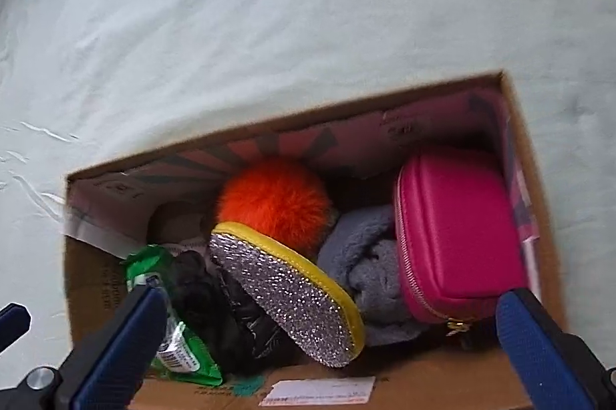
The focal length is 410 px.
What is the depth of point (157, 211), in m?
0.32
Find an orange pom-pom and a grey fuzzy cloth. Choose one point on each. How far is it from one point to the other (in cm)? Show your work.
Orange pom-pom: at (277, 195), depth: about 23.1 cm
Grey fuzzy cloth: at (359, 256), depth: about 21.5 cm
Gap across the image: about 5.5 cm
Depth gap = 23.1 - 21.5 = 1.6 cm
Total distance = sqrt(gap across the image^2 + depth gap^2) = sqrt(5.5^2 + 1.6^2) = 5.7 cm
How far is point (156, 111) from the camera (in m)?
0.35
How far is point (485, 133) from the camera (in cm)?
21.4
